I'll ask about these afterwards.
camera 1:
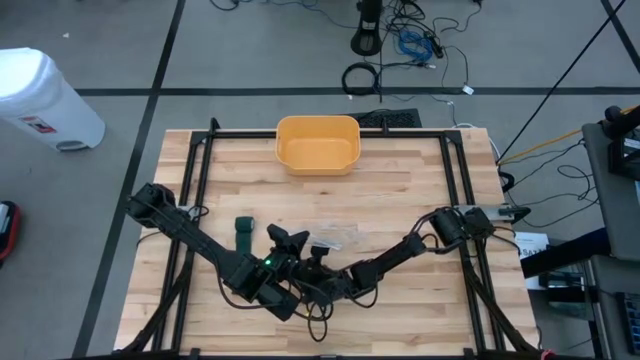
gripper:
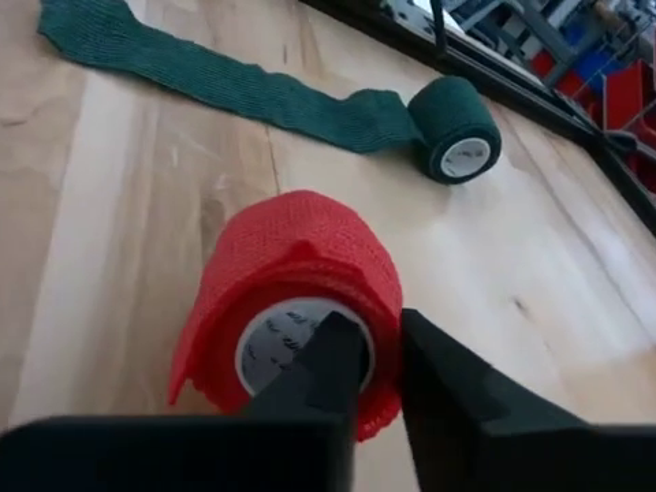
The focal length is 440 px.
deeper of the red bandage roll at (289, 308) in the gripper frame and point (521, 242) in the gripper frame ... Point (521, 242) in the gripper frame
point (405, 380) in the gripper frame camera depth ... 0.091 metres
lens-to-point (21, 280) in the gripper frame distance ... 0.116 metres
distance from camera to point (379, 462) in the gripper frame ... 0.136 metres
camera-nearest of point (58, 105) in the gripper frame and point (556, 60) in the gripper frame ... Point (58, 105) in the gripper frame
